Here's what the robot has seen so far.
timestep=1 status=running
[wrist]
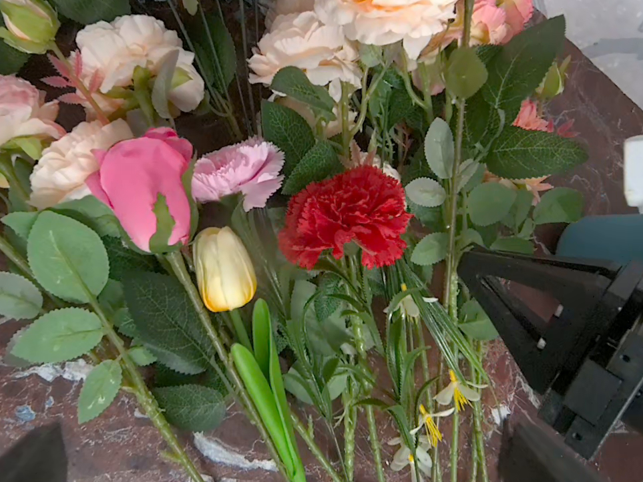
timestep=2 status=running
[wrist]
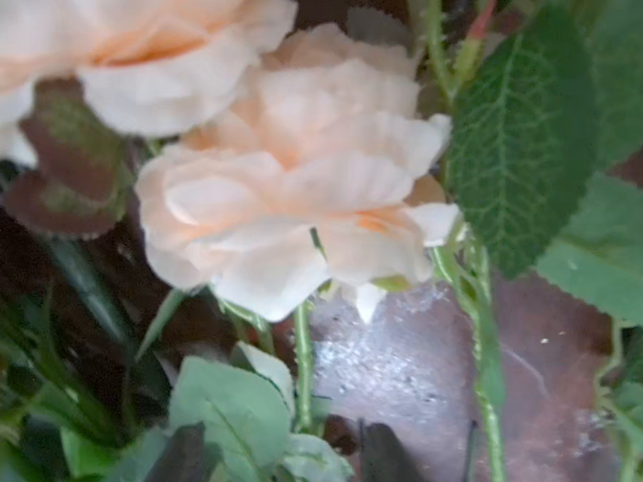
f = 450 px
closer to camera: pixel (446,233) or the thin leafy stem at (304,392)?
pixel (446,233)
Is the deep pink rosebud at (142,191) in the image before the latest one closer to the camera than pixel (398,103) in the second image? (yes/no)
no
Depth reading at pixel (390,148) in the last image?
8.7 cm
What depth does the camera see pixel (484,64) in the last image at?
8.5 cm
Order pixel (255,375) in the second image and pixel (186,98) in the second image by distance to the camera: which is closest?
pixel (186,98) in the second image
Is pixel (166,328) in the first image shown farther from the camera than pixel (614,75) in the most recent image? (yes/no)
yes
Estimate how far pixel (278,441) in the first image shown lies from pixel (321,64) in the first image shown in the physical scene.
20.6 cm
